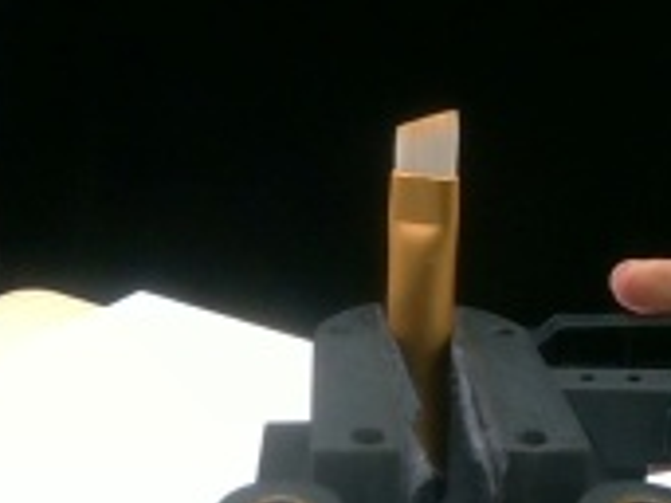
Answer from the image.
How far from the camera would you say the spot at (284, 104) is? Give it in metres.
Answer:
1.314 metres
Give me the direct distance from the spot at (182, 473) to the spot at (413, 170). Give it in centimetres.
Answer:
33.4 centimetres
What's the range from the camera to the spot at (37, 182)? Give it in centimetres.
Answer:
153.3 centimetres
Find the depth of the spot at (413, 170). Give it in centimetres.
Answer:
10.3 centimetres
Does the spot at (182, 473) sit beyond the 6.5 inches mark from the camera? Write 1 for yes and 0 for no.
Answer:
1
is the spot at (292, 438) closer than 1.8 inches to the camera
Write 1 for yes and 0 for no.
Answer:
0
